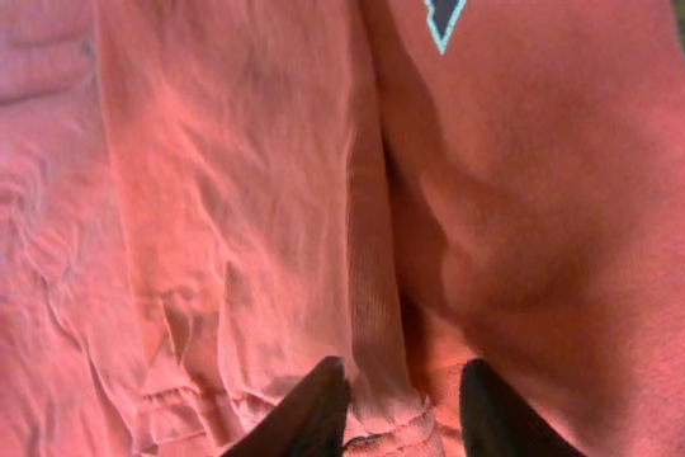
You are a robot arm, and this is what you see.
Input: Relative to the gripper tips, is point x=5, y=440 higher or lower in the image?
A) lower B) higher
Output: A) lower
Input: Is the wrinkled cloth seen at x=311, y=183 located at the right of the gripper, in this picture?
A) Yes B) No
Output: B) No
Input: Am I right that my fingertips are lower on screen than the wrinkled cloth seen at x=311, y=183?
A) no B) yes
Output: B) yes
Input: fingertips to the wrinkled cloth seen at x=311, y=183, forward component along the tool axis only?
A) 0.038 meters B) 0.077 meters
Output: A) 0.038 meters
